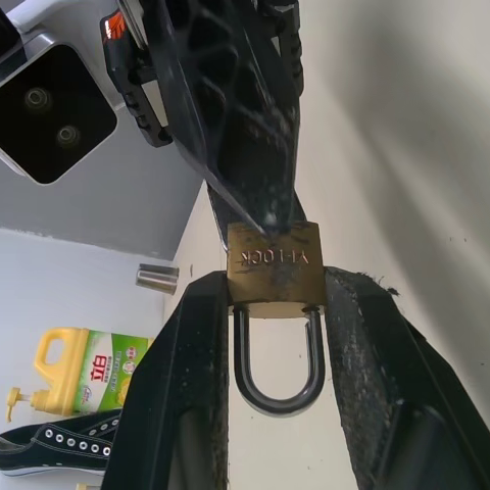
the brass padlock at [275, 275] grip opening - 1 inch
viewer distance to the brass padlock at [275, 275] - 4 inches
